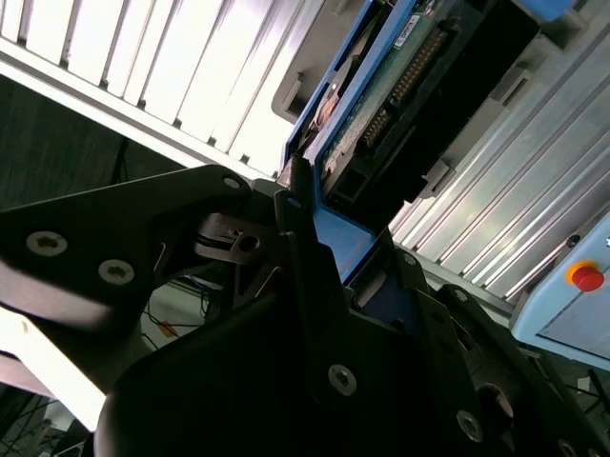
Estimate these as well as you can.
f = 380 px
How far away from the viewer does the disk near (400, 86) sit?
It's roughly 11.6 centimeters from the lens.
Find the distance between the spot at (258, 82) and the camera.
The spot at (258, 82) sits about 37.7 centimeters away.
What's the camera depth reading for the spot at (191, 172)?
Close to 10.4 centimeters.
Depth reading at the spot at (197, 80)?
Estimated at 37.7 centimeters.
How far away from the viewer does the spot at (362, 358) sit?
It's 7.5 centimeters away.
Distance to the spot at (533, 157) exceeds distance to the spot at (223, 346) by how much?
The spot at (533, 157) sits 34.4 centimeters further back.
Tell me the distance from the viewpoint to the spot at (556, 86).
Somewhere near 37.4 centimeters.
